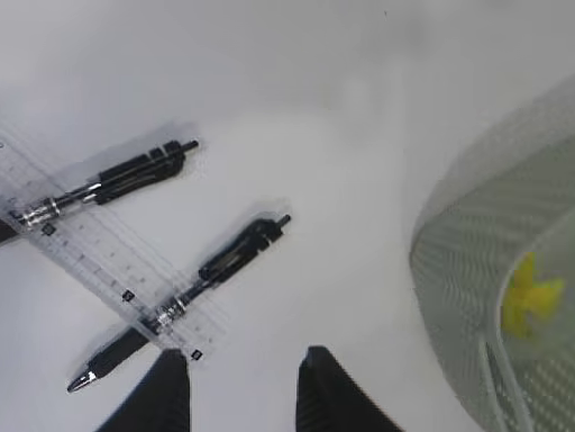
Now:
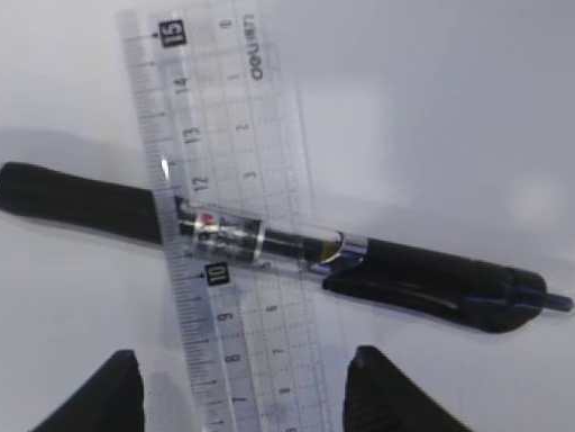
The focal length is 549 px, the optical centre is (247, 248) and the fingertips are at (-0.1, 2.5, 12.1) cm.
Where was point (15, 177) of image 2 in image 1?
out of view
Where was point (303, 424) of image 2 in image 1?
[133, 260]
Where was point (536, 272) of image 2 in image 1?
[173, 140]
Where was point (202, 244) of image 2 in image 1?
[33, 223]
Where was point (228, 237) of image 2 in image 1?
[41, 213]
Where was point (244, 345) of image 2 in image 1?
[81, 248]
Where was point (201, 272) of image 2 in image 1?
[42, 233]
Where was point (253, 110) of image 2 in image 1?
[10, 159]
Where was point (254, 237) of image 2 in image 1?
[51, 206]
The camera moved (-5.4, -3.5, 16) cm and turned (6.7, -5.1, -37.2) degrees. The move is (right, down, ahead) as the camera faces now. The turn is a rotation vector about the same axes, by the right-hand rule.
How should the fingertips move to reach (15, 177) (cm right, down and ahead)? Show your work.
In image 1: out of view, so can't triangulate
Estimated depth ≈ 11.6 cm
Right of the camera = (x − centre x) × depth ÷ focal length = (15 − 247) × 11.6 ÷ 549 = -4.9 cm
Down from the camera = (y − centre y) × depth ÷ focal length = (177 − 248) × 11.6 ÷ 549 = -1.5 cm
Offset = (right, down, depth) − fingertips = (-4.9, -1.5, 11.6) − (-0.1, 2.5, 12.1) = (-4.8, -4.0, -0.5) cm
Between the fingers? no
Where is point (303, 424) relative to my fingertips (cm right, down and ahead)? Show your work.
In image 1: (133, 260)
Lens distortion: small
With the camera's turn undone = (133, 260) rotated by (-6.7, 5.1, 37.2) degrees = (175, 264)
Disparity in y = 264 − 424 = -160 px
Pixels from centre = 264 − 248 = 16 px
Depth = (focal length × move down − pixels from centre × move ahead) ÷ disparity = (549 × (-3.5) − 16 × 16) ÷ (-160) = (-1921.5 − 256) ÷ (-160) = -2177.5 ÷ (-160) = 13.6 cm
Right of the camera = (x − centre x) × depth ÷ focal length = (303 − 247) × 13.6 ÷ 549 = 1.4 cm
Down from the camera = (y − centre y) × depth ÷ focal length = (424 − 248) × 13.6 ÷ 549 = 4.4 cm
Offset = (right, down, depth) − fingertips = (1.4, 4.4, 13.6) − (-0.1, 2.5, 12.1) = (1.5, 1.9, 1.5) cm
Between the fingers? no
